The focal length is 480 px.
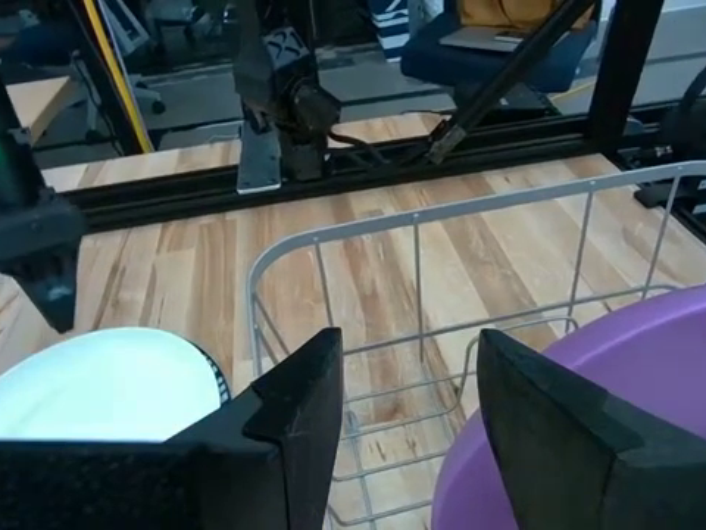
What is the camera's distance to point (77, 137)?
260.1 centimetres

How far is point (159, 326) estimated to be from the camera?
436mm

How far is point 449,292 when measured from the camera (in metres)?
0.439

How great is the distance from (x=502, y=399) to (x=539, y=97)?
2.296ft

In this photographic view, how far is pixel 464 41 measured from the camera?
1421mm

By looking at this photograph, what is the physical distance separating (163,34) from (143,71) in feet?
0.991

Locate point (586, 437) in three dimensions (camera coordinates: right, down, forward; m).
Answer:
(0.030, 0.022, 0.061)

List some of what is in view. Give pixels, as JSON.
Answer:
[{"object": "purple plate", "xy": [672, 398]}]

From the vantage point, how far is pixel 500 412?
8.8 cm

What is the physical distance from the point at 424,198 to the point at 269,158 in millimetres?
206

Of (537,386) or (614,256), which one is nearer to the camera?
(537,386)

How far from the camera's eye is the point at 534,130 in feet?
2.076

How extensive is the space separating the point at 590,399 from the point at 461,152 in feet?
1.883

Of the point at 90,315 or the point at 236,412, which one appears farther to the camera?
the point at 90,315

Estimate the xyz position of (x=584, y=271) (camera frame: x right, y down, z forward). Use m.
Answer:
(0.215, 0.006, 0.441)

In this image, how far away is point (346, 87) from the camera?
275.6 centimetres

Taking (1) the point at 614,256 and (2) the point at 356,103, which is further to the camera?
(2) the point at 356,103

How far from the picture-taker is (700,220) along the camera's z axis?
517 millimetres
